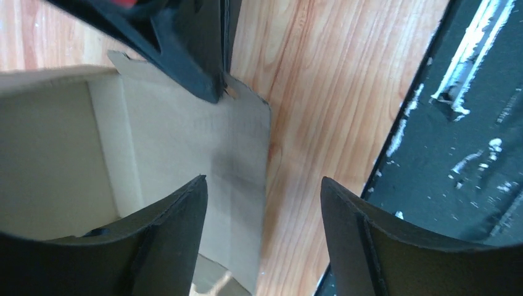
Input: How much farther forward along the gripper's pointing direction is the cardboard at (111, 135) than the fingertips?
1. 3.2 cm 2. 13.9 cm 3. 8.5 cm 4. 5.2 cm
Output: 4. 5.2 cm
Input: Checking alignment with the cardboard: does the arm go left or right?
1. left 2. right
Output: 1. left
